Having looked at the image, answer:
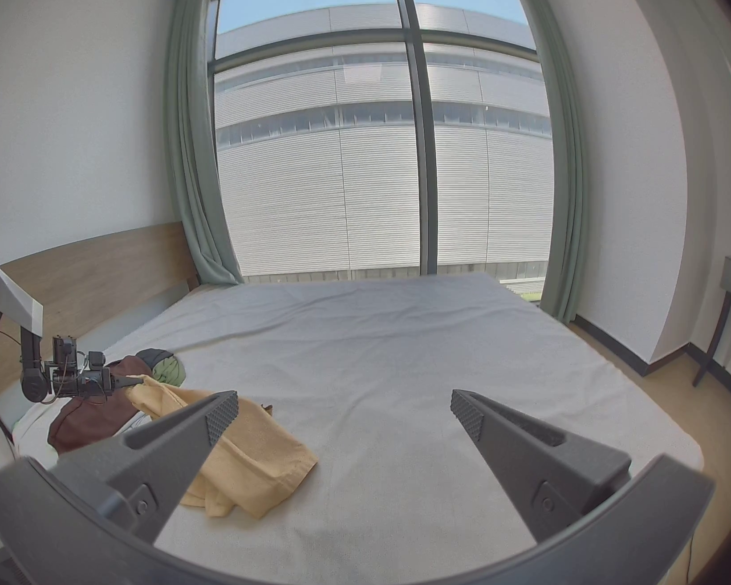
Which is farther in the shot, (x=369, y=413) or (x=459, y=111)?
(x=459, y=111)

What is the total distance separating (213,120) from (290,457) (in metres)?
1.83

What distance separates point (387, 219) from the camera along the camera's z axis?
144.8 centimetres

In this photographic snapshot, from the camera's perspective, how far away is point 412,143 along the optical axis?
1.30 meters

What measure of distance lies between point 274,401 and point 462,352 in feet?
1.84

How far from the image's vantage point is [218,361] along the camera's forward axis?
2.175ft

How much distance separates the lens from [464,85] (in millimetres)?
1083

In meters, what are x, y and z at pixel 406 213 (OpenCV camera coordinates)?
(0.274, -0.512, 1.445)

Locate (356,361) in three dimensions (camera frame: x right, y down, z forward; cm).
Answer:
(-2.4, 20.7, 68.3)

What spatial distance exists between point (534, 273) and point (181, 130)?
258.5cm

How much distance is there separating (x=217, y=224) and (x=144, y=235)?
17.76 inches

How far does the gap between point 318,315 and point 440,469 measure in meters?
0.74

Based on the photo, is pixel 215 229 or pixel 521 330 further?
pixel 215 229

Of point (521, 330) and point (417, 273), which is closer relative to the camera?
point (521, 330)

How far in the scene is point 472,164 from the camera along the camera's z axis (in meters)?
1.25

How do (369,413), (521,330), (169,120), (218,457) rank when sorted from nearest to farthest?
1. (218,457)
2. (369,413)
3. (521,330)
4. (169,120)

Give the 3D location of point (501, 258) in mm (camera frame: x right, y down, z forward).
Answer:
(930, -219, 1448)

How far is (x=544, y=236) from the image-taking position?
4.554 ft

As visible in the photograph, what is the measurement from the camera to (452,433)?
425 mm

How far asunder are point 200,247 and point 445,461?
63.48 inches

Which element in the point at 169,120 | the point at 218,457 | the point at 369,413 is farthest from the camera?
the point at 169,120

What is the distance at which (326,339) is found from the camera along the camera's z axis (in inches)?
31.52

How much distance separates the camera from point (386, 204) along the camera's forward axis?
4.644 ft
